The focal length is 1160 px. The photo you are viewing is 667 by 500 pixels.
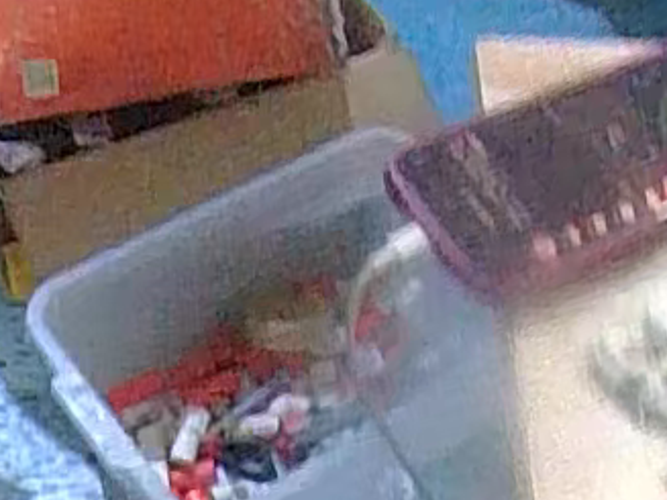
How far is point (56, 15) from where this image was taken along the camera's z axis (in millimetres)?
789

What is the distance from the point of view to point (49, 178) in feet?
3.074

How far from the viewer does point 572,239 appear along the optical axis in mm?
423

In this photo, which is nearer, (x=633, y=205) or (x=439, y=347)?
(x=633, y=205)

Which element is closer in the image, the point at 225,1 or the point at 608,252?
the point at 608,252

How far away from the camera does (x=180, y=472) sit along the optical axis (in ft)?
2.839

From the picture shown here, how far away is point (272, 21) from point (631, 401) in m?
0.562

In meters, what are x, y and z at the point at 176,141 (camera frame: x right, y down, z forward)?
(-0.127, -0.087, 0.939)

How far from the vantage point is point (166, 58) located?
2.828ft

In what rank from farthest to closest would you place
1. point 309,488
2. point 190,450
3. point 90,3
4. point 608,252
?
point 190,450 → point 90,3 → point 309,488 → point 608,252

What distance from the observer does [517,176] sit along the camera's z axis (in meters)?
0.463

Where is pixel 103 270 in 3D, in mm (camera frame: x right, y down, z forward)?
(-164, 15, 823)

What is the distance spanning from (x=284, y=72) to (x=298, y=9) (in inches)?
2.06

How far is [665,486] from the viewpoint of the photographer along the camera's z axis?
14.61 inches

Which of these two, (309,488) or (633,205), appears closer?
(633,205)

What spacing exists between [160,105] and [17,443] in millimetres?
287

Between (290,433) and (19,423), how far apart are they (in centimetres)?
21.7

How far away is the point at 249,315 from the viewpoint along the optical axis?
0.893 meters

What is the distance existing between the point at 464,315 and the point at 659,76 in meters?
0.481

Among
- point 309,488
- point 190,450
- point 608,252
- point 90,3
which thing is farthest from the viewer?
point 190,450

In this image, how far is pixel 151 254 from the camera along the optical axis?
2.766ft

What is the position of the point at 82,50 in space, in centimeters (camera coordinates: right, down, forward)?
(-17.7, -14.1, 82.2)
